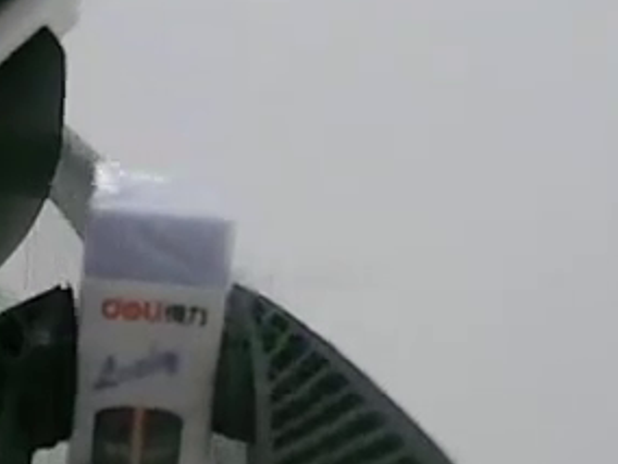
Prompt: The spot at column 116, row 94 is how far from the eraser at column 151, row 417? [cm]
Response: About 47.3 cm.

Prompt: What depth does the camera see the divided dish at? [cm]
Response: This image doesn't seem to have a divided dish in it.

